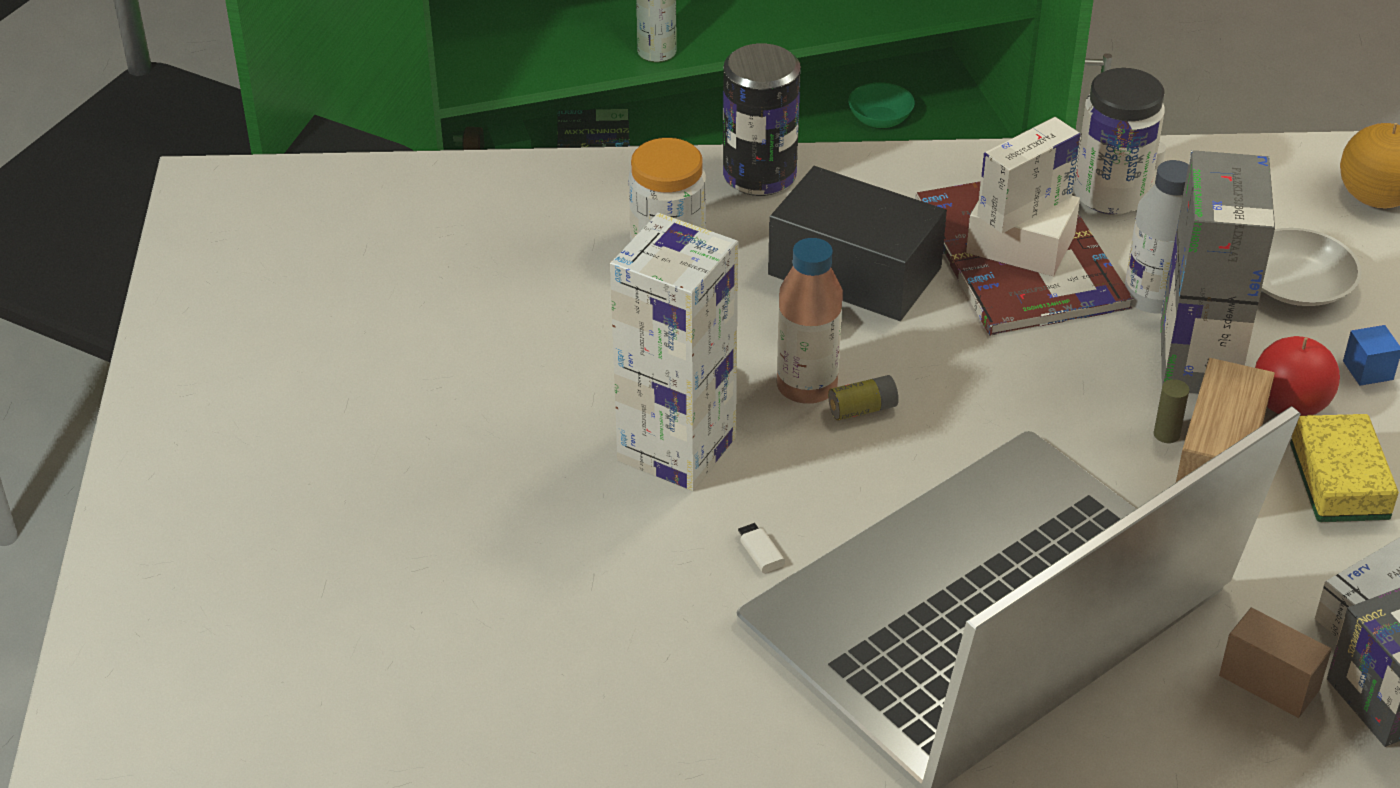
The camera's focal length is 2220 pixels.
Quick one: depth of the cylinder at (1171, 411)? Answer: 1.72 metres
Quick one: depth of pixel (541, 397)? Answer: 1.78 metres
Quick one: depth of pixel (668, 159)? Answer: 1.85 metres
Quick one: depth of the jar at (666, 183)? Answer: 1.83 metres
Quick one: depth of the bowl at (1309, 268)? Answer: 1.89 metres
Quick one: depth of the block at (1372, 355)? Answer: 1.77 metres
